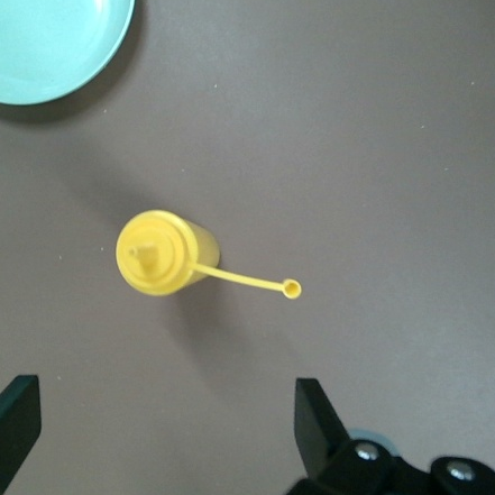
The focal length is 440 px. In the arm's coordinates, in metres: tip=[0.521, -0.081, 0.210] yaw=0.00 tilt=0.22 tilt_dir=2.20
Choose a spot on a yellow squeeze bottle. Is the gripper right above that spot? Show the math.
Yellow squeeze bottle: at (166, 253)
Going straight down, the gripper lands at: (217, 313)
Offset right in the image ≈ -0.014 m
Offset up in the image ≈ 0.051 m
Image right, in the arm's axes = (cos(yaw), sin(yaw)) = (cos(0.00), sin(0.00)) = (1.000, 0.000)
Image up, in the arm's axes = (-sin(yaw), cos(yaw)) = (0.000, 1.000)
Move = offset right × image right + offset up × image up = -0.014 × (1.000, 0.000) + 0.051 × (0.000, 1.000) = (-0.014, 0.051) m
Goal = tip + move = (0.521, -0.081) + (-0.014, 0.051) = (0.507, -0.030) m
Distance to move = √((-0.014)² + 0.051²) = 0.053 m
Lined up (within 0.02 m)? 0.053 ≥ 0.02, so no
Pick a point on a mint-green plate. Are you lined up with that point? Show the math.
Mint-green plate: at (24, 30)
Going straight down, the gripper lands at: (217, 313)
Offset right in the image ≈ -0.177 m
Offset up in the image ≈ 0.261 m
Image right, in the arm's axes = (cos(yaw), sin(yaw)) = (cos(0.00), sin(0.00)) = (1.000, 0.000)
Image up, in the arm's axes = (-sin(yaw), cos(yaw)) = (0.000, 1.000)
Move = offset right × image right + offset up × image up = -0.177 × (1.000, 0.000) + 0.261 × (0.000, 1.000) = (-0.177, 0.261) m
Goal = tip + move = (0.521, -0.081) + (-0.177, 0.261) = (0.344, 0.180) m
Distance to move = √((-0.177)² + 0.261²) = 0.315 m
Lined up (within 0.02 m)? 0.315 ≥ 0.02, so no
